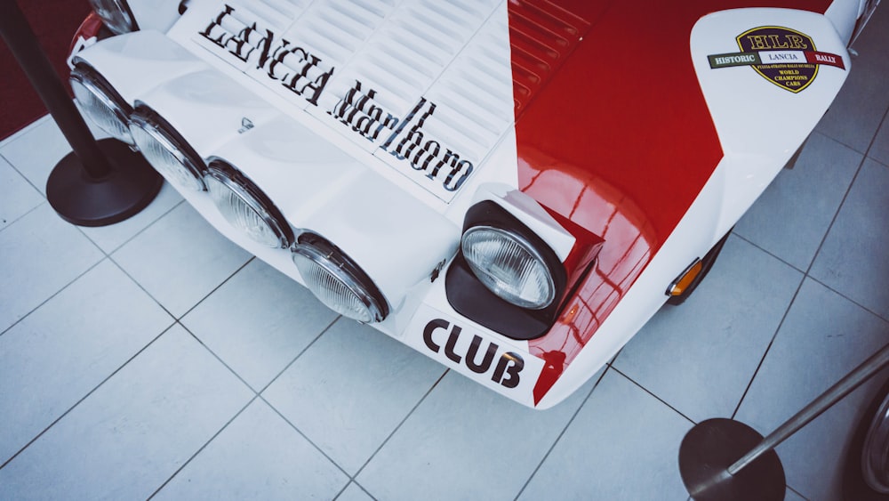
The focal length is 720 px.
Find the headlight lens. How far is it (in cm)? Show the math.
Location: (338, 279)
Endpoints: (297, 242), (382, 319)
Span in the image = √((382 - 297)² + (319 - 242)²) = 115 px
True span ≈ 19.1 cm
Depth = focal length · true span / span in the image = 720 · 19.1 / 115 = 119.6 cm
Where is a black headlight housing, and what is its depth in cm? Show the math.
Location: (488, 300)
Endpoints: (479, 202), (524, 339)
Span in the image = √((524 - 479)² + (339 - 202)²) = 144 px
True span ≈ 25.0 cm
Depth = focal length · true span / span in the image = 720 · 25.0 / 144 = 125.0 cm
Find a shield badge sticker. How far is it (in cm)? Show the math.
Location: (779, 56)
Endpoints: (708, 56), (844, 65)
Span in the image = √((844 - 708)² + (65 - 56)²) = 136 px
True span ≈ 25.7 cm
Depth = focal length · true span / span in the image = 720 · 25.7 / 136 = 136.1 cm
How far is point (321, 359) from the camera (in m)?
1.651
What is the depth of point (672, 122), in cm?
129.9
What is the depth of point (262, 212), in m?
1.218
